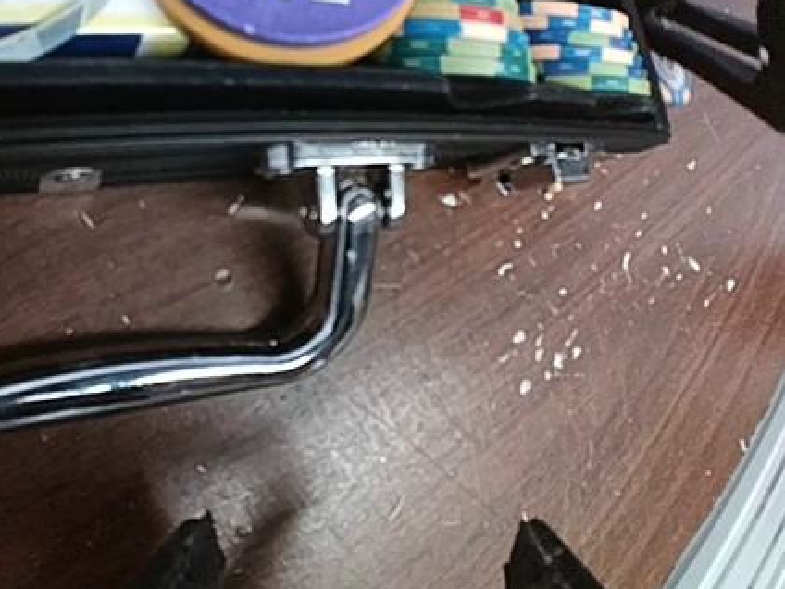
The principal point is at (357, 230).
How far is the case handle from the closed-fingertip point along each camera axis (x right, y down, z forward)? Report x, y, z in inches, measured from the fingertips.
(-1.9, -1.1, 0.0)

